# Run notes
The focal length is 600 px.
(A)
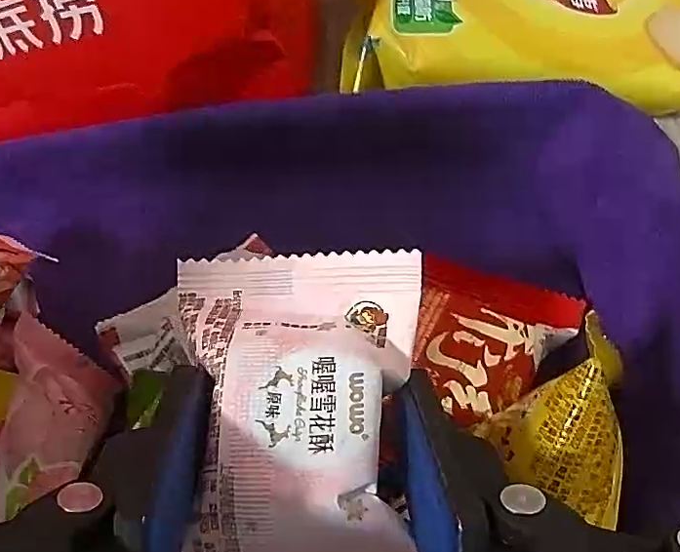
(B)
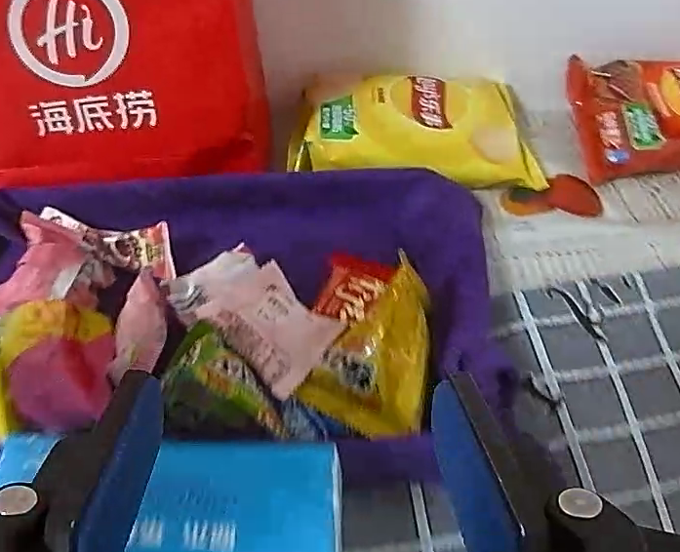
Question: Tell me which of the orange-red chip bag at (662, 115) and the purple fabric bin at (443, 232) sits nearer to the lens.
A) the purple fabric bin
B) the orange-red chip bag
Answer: A)

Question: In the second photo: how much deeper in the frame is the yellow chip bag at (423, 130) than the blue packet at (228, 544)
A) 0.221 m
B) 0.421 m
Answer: A)

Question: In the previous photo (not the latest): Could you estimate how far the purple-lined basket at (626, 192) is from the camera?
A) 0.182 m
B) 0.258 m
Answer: A)

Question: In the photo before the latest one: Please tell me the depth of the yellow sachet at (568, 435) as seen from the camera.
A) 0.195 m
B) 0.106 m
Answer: B)

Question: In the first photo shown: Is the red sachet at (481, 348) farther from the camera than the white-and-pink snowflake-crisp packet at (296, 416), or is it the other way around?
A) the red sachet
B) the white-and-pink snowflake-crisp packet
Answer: A)

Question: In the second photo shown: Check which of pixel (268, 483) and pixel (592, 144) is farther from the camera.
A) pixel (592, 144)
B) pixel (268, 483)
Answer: A)

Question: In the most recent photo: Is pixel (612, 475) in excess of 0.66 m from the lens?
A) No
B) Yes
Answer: A)

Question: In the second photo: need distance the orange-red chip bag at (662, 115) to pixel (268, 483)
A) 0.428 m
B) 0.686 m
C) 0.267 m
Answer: A)

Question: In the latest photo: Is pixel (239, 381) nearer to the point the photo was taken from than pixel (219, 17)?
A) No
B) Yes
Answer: B)

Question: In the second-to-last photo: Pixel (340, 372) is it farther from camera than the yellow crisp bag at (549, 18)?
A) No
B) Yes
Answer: A)

